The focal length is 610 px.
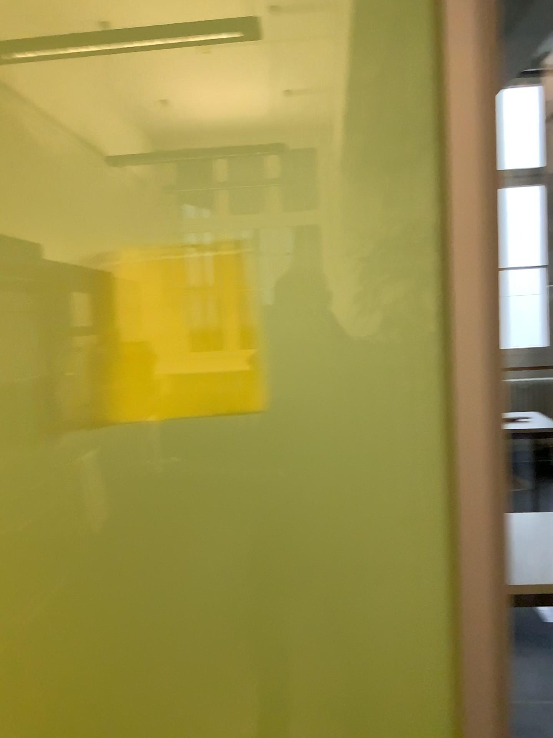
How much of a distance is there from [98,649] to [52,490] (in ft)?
0.75

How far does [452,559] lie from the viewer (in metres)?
0.79

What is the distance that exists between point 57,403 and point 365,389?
41 centimetres

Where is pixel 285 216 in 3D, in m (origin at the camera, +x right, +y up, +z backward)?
(0.01, 0.18, -0.78)

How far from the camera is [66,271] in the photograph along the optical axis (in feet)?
2.65

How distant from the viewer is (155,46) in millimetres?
772

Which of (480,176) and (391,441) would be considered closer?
(480,176)

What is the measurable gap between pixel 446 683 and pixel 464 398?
38 cm

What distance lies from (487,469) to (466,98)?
45 cm

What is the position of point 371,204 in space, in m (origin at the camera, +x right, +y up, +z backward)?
(0.12, 0.20, -0.77)

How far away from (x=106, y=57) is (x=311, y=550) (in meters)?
0.69

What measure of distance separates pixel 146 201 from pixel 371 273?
304 millimetres

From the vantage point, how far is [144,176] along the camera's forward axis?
79 cm

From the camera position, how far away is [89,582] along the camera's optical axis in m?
0.84

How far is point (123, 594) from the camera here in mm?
838

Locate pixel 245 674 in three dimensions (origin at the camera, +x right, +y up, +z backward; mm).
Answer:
(-41, -427, -833)

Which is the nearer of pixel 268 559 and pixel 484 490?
pixel 484 490

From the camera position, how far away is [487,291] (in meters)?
0.74

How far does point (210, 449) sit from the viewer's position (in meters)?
0.81

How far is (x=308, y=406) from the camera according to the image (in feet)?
2.61

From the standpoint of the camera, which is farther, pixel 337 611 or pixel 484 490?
pixel 337 611
